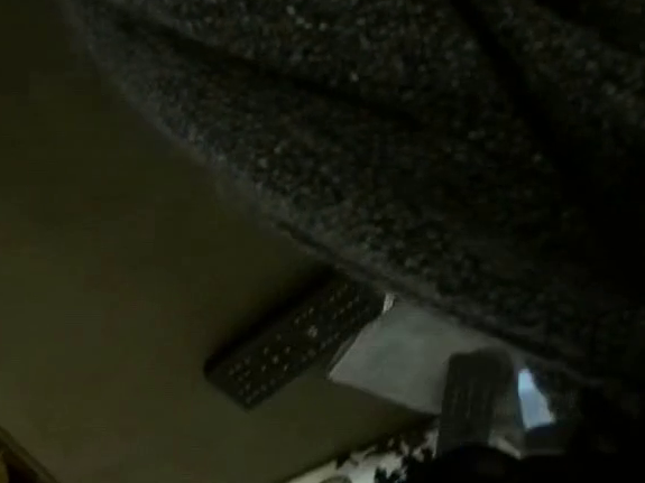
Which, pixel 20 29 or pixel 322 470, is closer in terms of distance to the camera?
pixel 20 29

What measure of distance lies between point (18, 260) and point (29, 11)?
0.176 meters

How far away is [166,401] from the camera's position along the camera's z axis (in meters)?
0.712

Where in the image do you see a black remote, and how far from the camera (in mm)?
[291,342], 666 mm

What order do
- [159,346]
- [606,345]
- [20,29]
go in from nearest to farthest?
[606,345]
[20,29]
[159,346]

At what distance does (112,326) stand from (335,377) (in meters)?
0.182

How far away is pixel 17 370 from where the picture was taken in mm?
683

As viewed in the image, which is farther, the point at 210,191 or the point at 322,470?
the point at 322,470

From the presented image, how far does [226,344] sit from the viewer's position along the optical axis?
0.686 meters

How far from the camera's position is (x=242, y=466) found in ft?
2.487

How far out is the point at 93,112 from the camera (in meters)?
0.597

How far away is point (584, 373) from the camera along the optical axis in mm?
137

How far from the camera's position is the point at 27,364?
681mm

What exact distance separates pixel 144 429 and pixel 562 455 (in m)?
0.646

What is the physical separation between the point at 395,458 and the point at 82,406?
0.272 m

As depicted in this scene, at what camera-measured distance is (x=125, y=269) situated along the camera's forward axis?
64.9 centimetres

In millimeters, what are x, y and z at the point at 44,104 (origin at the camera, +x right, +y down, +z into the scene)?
(-179, -88, 591)

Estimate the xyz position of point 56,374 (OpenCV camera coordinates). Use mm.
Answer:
(-206, 107, 688)
